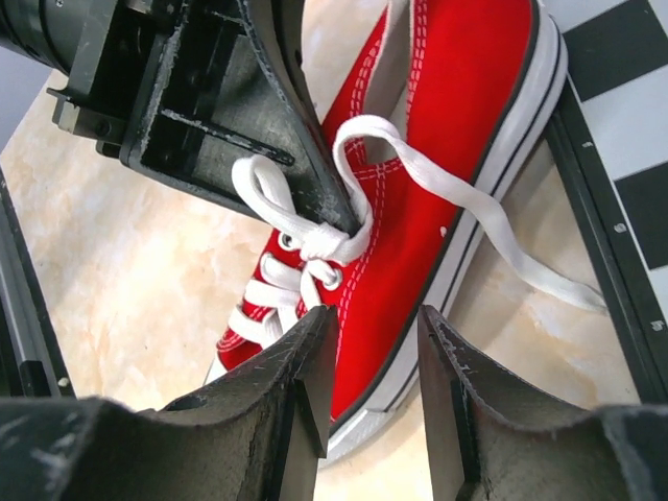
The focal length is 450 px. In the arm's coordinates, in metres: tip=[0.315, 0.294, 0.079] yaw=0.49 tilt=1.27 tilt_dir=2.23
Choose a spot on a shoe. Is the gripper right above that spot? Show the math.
Shoe: at (487, 51)
Where the gripper would land: (412, 330)
Offset right in the image ≈ 0.046 m
Offset up in the image ≈ 0.089 m
Image right, in the arm's axes = (cos(yaw), sin(yaw)) = (cos(0.49), sin(0.49)) = (0.882, 0.471)
Image up, in the arm's axes = (-sin(yaw), cos(yaw)) = (-0.471, 0.882)
Move = offset right · image right + offset up · image up = 0.046 · (0.882, 0.471) + 0.089 · (-0.471, 0.882) = (-0.001, 0.100) m
Goal = tip + move = (0.315, 0.294) + (-0.001, 0.100) = (0.314, 0.394) m
Length of the move = √((-0.001)² + 0.100²) = 0.100 m
Lined up (within 0.02 m)? 0.100 ≥ 0.02, so no
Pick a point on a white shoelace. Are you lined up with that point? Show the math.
White shoelace: at (321, 244)
Where the gripper would land: (412, 330)
Offset right in the image ≈ -0.018 m
Offset up in the image ≈ 0.026 m
Image right, in the arm's axes = (cos(yaw), sin(yaw)) = (cos(0.49), sin(0.49)) = (0.882, 0.471)
Image up, in the arm's axes = (-sin(yaw), cos(yaw)) = (-0.471, 0.882)
Move = offset right · image right + offset up · image up = -0.018 · (0.882, 0.471) + 0.026 · (-0.471, 0.882) = (-0.028, 0.014) m
Goal = tip + move = (0.315, 0.294) + (-0.028, 0.014) = (0.287, 0.308) m
Length of the move = √((-0.028)² + 0.014²) = 0.031 m
Lined up (within 0.02 m)? 0.031 ≥ 0.02, so no
